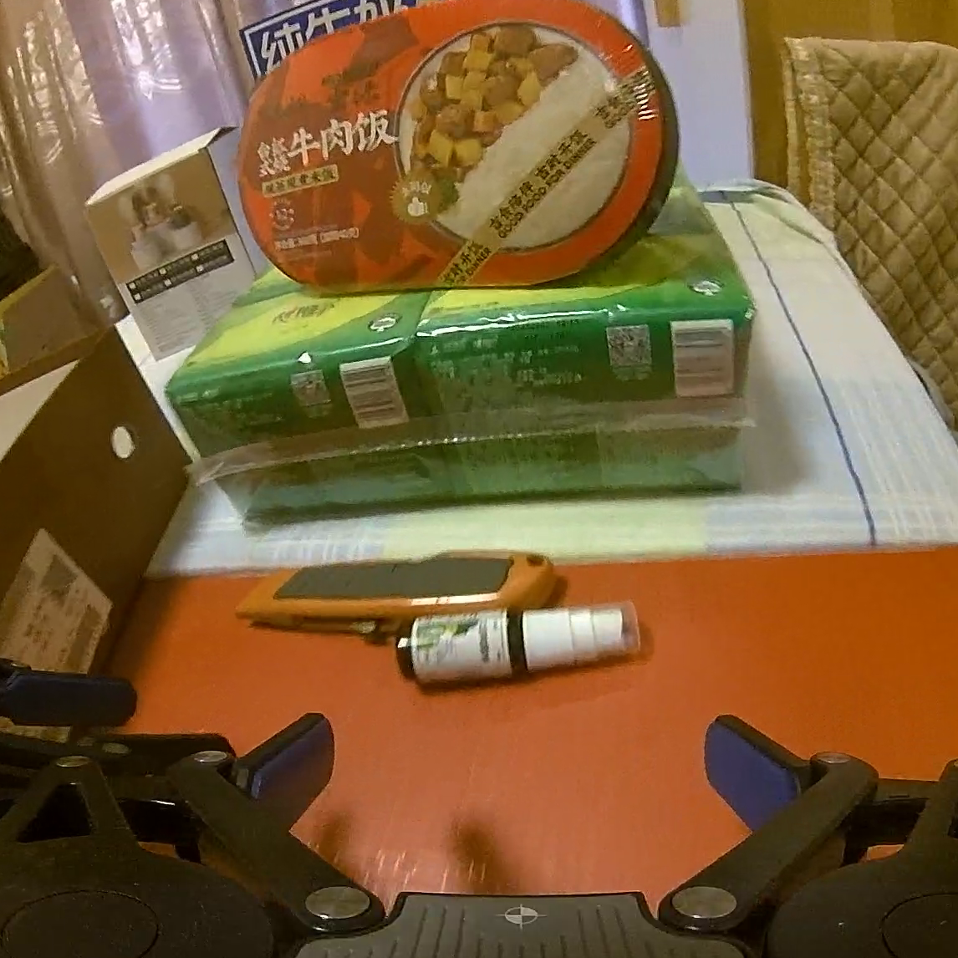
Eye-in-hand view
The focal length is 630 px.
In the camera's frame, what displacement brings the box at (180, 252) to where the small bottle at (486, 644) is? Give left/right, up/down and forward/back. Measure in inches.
Right: 11.4 inches, down: 12.3 inches and back: 8.7 inches.
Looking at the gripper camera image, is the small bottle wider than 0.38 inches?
Yep.
